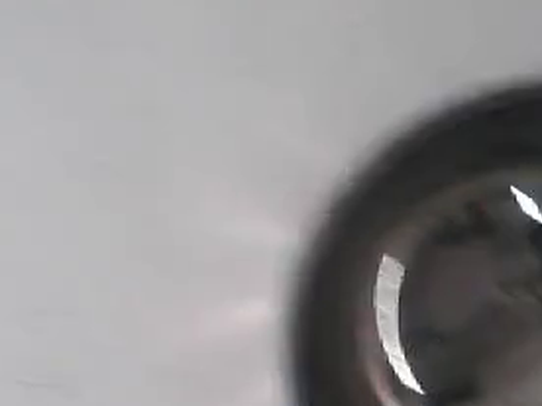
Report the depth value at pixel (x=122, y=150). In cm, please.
27.8 cm

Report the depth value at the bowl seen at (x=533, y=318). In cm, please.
25.9 cm

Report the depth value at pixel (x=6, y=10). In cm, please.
27.6 cm

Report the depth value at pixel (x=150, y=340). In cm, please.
27.4 cm

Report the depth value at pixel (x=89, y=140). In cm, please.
27.6 cm

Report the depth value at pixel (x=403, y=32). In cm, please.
29.7 cm

